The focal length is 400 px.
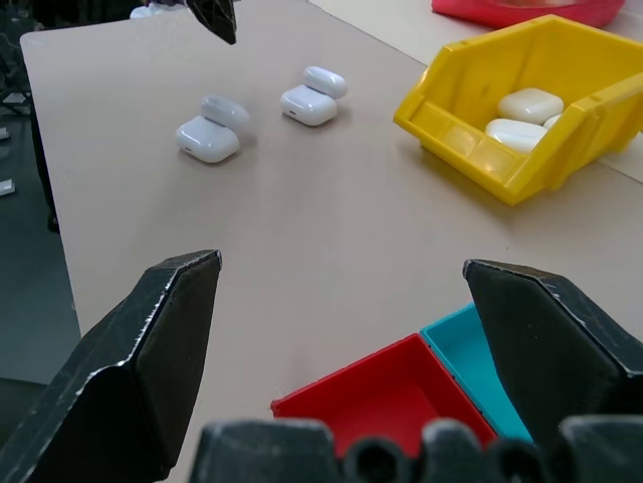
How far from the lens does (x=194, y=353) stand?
7.7 cm

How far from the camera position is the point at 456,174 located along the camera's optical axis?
0.31 metres

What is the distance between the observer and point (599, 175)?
30.5 cm

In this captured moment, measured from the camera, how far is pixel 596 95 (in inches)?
9.63

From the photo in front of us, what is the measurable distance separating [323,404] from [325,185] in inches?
6.99

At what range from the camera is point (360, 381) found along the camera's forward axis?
0.17 metres

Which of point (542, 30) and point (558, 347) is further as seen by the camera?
point (542, 30)

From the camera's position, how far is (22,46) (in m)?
0.50

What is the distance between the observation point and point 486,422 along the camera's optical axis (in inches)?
5.75

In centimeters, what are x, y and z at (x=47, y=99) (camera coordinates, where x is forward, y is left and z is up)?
(40.4, 27.8, 14.5)

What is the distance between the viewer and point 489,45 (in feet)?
1.03

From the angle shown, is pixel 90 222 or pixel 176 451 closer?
pixel 176 451

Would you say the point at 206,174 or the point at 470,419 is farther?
the point at 206,174

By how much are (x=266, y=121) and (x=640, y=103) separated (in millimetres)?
293

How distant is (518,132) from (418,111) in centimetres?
8.1

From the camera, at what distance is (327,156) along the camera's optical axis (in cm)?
32.9

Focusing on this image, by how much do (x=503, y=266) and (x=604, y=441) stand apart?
1.70 inches

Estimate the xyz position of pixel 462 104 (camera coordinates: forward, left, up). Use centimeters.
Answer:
(33.7, -12.6, 11.6)

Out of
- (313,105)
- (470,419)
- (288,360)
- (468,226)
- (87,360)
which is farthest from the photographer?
(313,105)

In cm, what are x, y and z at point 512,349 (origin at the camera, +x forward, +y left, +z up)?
(7.9, -4.0, -2.2)

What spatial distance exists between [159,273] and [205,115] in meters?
0.29

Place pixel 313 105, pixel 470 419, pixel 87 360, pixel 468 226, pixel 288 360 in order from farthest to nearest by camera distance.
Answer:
pixel 313 105, pixel 468 226, pixel 288 360, pixel 470 419, pixel 87 360

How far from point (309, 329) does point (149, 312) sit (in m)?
0.16
